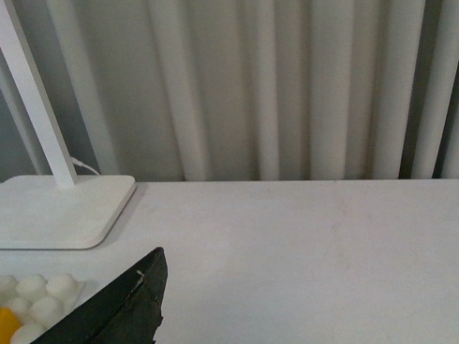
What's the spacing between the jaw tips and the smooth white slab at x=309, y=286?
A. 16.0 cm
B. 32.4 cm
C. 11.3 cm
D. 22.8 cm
B
